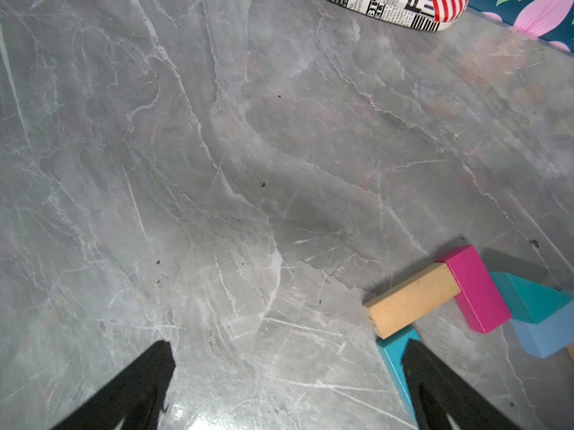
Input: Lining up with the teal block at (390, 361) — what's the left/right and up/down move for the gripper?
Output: 0.073 m right, then 0.086 m down
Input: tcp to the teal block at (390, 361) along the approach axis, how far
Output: 0.054 m
